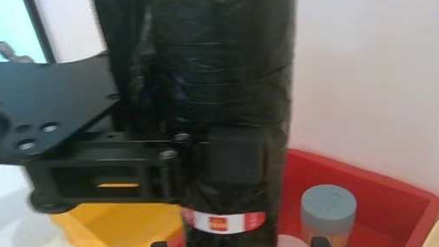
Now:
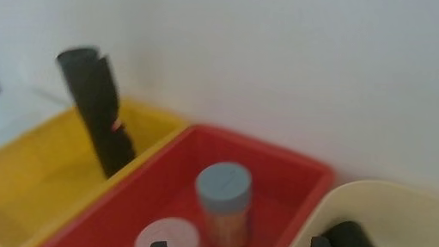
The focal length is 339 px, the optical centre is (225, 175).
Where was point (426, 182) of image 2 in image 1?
out of view
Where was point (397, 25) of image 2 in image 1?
out of view
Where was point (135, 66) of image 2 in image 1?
hidden
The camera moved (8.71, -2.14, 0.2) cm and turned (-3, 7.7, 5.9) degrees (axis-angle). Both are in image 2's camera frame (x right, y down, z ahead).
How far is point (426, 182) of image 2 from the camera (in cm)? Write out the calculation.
In image 1: out of view, so can't triangulate
Estimated depth ≈ 30.6 cm
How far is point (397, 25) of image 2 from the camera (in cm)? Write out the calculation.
In image 1: out of view, so can't triangulate
Estimated depth ≈ 24.6 cm
